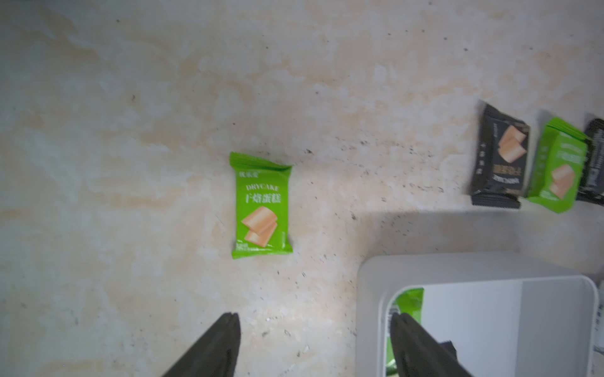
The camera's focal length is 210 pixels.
Suppose the frame were flipped horizontally; would the green cookie packet at column 263, row 177 then be rightward of the black packet at column 498, row 178?
Yes

Is the green cookie packet at column 263, row 177's center x pixel coordinate greater than the black packet at column 498, row 178's?
No

